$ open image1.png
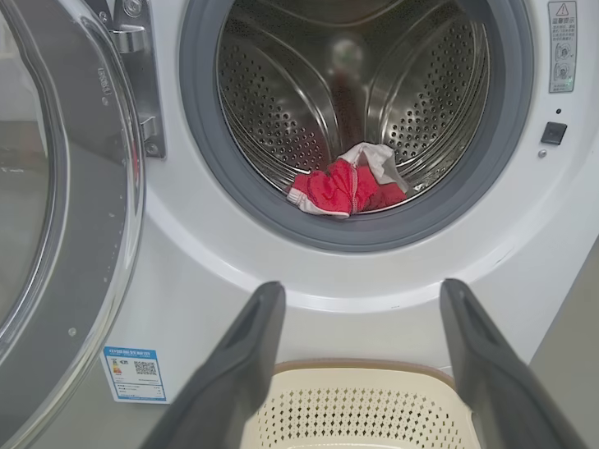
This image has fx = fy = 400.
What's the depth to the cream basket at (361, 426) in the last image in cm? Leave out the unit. 57.3
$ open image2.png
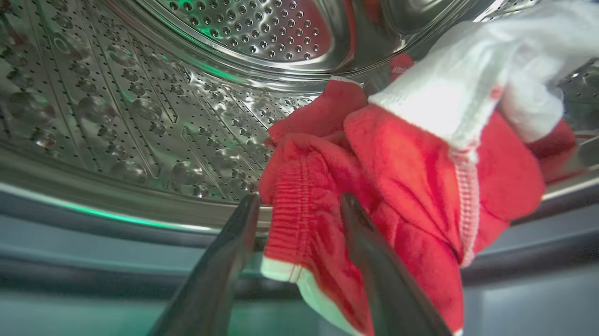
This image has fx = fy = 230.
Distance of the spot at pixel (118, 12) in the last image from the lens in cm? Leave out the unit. 25.5
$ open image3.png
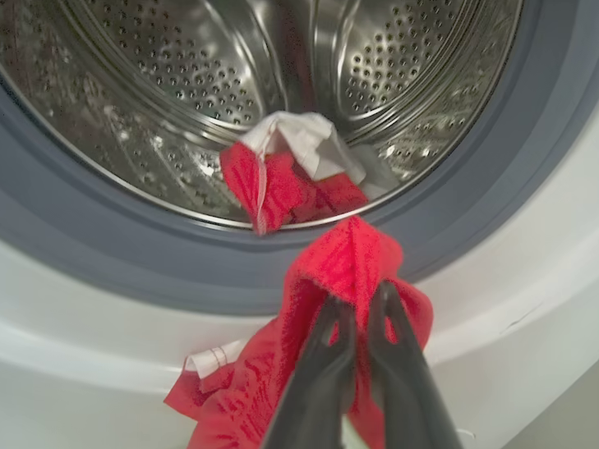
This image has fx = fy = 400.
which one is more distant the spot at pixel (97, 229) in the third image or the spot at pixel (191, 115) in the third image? spot at pixel (191, 115) in the third image
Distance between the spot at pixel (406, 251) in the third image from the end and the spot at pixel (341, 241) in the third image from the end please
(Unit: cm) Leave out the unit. 8.1
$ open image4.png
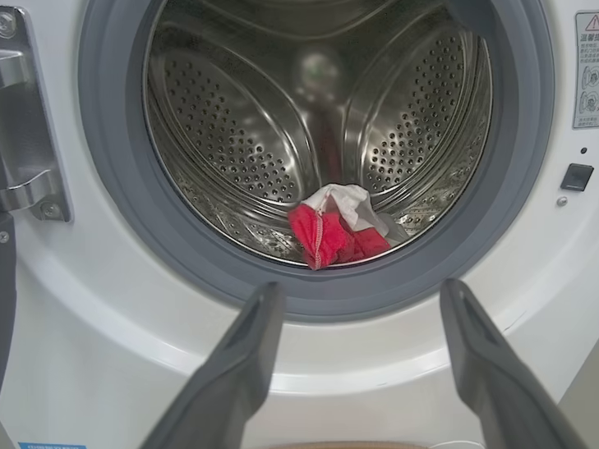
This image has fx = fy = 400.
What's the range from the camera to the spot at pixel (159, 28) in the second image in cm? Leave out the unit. 27.9
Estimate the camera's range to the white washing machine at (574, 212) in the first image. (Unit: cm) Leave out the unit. 41.8
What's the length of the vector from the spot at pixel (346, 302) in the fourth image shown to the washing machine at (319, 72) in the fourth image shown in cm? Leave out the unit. 39.7
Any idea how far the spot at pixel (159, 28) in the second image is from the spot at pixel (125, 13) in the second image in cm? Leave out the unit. 3.7
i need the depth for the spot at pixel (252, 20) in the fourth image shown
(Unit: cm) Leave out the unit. 59.8
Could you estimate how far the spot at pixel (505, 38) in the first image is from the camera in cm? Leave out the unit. 36.1
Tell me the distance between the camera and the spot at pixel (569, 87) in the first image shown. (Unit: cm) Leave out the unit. 37.6
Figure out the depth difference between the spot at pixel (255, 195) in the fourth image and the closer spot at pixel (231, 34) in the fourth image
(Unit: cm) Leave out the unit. 9.9
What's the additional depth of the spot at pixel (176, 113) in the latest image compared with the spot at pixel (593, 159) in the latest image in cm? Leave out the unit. 36.8
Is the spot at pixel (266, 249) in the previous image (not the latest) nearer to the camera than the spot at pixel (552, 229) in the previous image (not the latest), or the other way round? spot at pixel (552, 229) in the previous image (not the latest)
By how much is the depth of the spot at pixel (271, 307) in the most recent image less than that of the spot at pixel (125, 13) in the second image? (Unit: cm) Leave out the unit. 15.9
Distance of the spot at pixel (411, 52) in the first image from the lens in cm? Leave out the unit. 70.1
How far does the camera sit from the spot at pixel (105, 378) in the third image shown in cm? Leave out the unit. 30.3
